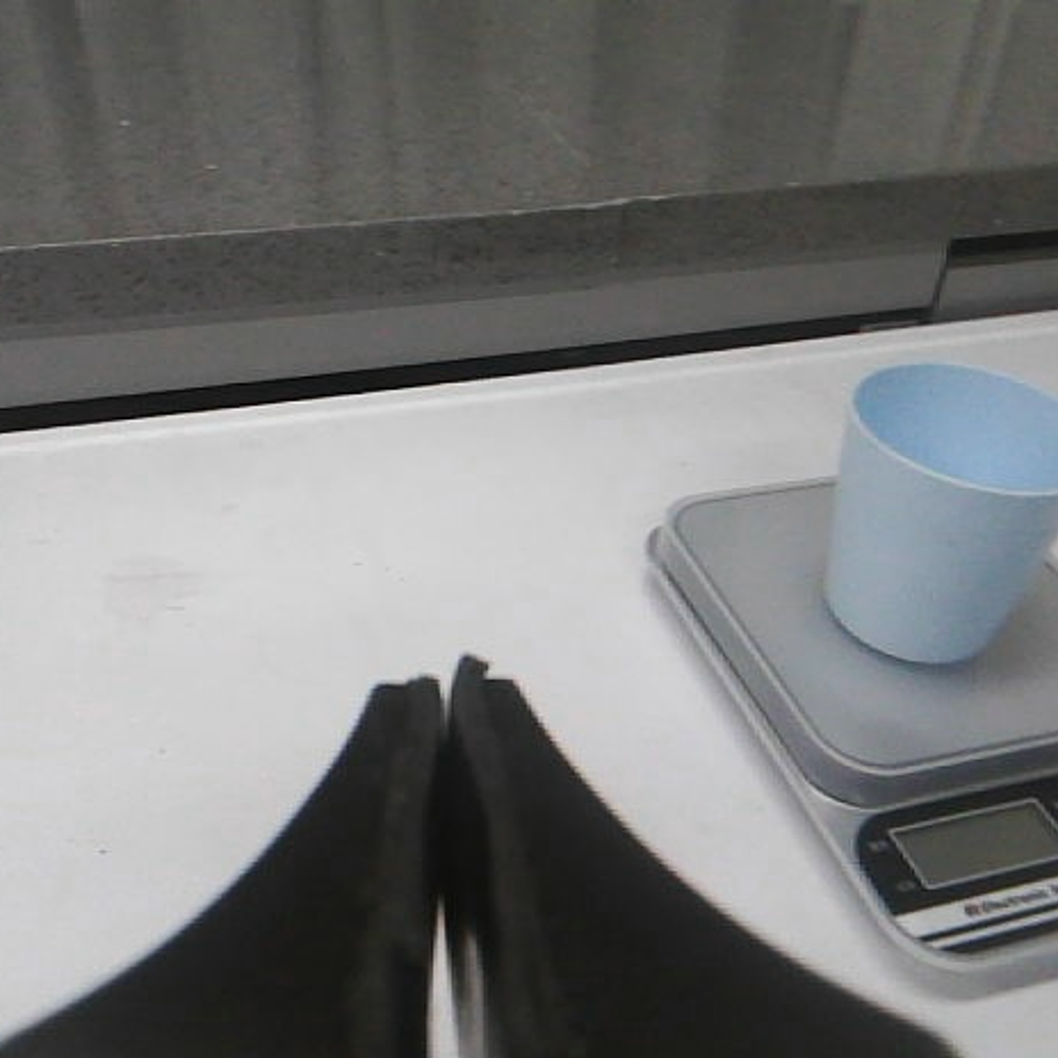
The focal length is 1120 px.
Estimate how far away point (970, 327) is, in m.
0.672
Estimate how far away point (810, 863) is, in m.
0.363
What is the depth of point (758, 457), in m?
0.554
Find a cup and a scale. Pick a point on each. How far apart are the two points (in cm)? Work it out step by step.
Cup: at (929, 541), depth ≈ 35.0 cm
Scale: at (983, 792), depth ≈ 36.6 cm
Difference across the image ≈ 8.5 cm
Depth difference = 36.6 - 35.0 = 1.6 cm
Distance = sqrt(difference across the image^2 + depth difference^2) = sqrt(8.5^2 + 1.6^2) = 8.6 cm
